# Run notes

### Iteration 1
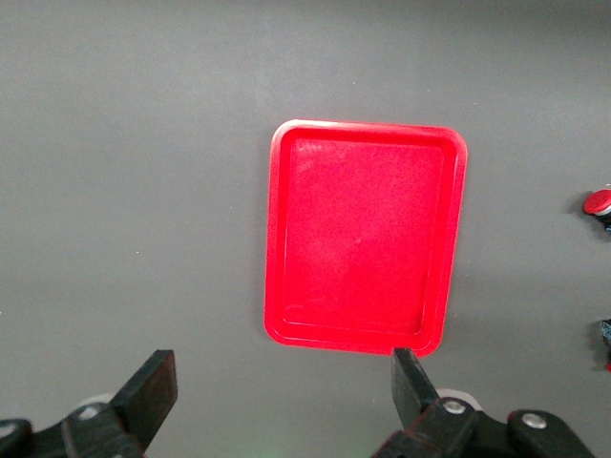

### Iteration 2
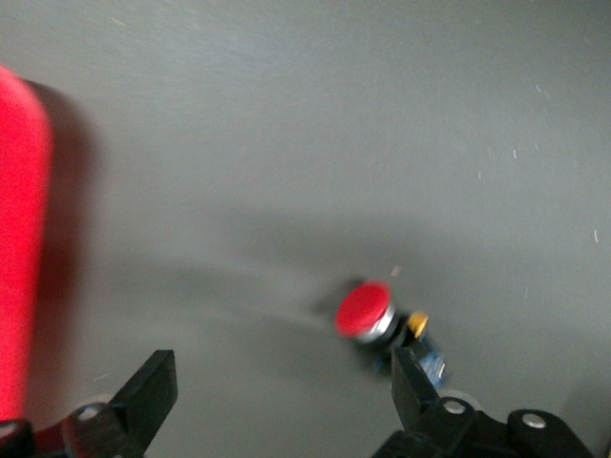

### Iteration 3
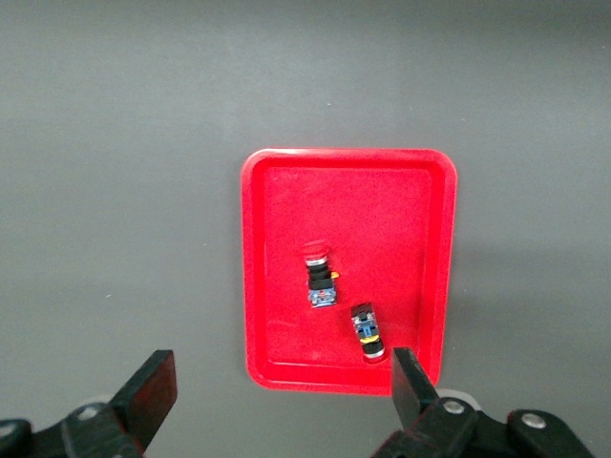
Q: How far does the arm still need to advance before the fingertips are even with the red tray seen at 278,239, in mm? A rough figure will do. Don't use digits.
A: three hundred forty-four millimetres
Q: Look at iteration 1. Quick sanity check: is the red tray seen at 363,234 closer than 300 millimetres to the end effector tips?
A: no
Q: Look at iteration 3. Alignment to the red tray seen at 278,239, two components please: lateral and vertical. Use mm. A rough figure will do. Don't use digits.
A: left: thirty-one millimetres, up: twenty-four millimetres
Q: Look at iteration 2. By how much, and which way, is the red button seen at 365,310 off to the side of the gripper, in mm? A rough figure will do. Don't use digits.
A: right: forty-four millimetres
